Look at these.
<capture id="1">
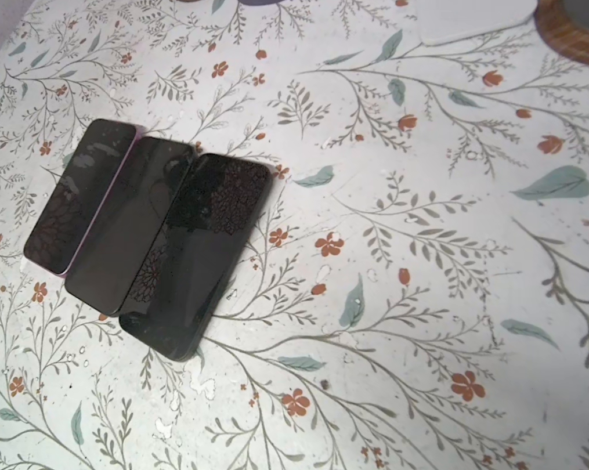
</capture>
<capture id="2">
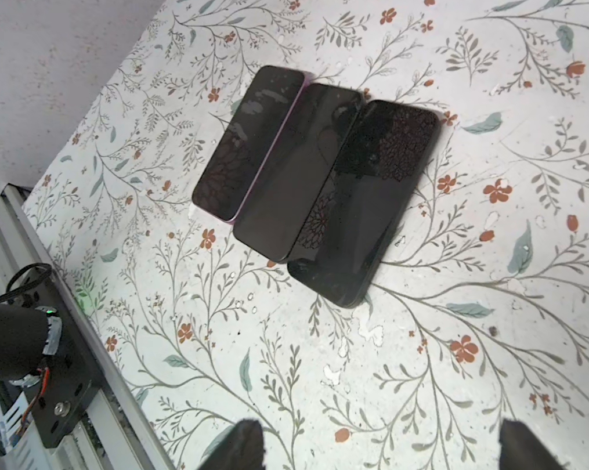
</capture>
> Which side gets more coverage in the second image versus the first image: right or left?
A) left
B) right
A) left
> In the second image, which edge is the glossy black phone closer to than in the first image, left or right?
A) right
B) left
A) right
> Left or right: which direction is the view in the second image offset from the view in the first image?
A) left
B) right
A) left
